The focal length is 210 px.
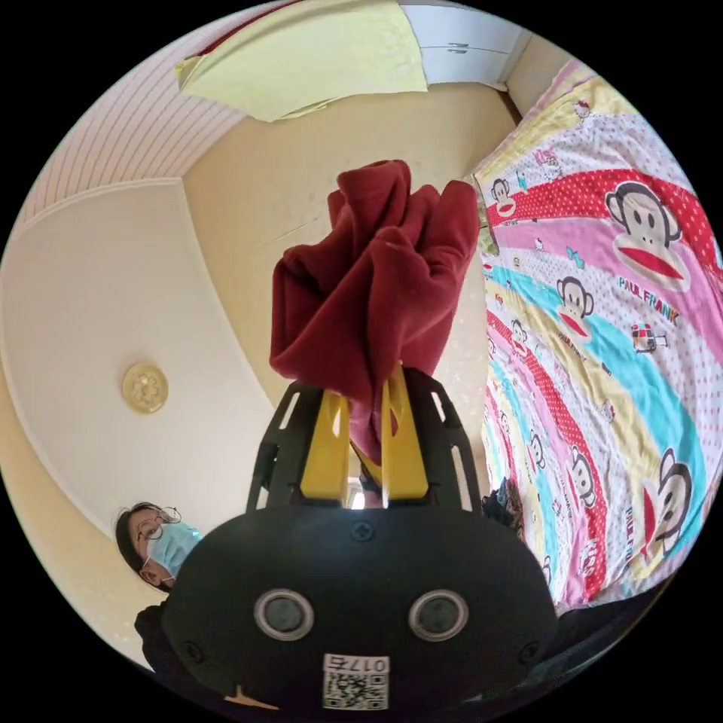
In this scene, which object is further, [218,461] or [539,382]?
[218,461]

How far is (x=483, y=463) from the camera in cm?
187.1

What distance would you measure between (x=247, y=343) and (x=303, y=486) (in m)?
2.38

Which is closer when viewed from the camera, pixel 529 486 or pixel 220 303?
pixel 529 486

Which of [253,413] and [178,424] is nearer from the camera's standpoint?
[178,424]

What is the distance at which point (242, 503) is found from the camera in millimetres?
1912

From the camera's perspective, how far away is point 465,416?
180.4 centimetres

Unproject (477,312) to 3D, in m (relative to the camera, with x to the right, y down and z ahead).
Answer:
(0.788, -0.387, 1.292)

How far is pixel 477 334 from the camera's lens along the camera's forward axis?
1.38m

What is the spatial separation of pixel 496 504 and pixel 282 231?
2.26 meters

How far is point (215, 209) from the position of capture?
1330mm

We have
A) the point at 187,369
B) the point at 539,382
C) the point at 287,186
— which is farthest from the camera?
the point at 187,369

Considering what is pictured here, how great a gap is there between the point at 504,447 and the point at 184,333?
270.8cm

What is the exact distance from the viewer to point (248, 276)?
1.64m

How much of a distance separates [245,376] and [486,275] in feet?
7.96

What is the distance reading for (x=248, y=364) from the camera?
2189 millimetres

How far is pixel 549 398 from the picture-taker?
0.56 m

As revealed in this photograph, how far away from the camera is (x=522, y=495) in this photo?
28.63 inches

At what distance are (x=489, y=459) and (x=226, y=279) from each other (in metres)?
2.93

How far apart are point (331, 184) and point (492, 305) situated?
51.35 inches

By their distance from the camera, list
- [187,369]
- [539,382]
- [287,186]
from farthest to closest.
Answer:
[187,369] > [287,186] > [539,382]

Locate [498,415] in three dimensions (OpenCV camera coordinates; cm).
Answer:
(93.6, 32.1, 125.7)

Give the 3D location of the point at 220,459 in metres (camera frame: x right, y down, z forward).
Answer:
(-1.465, 0.929, 1.768)
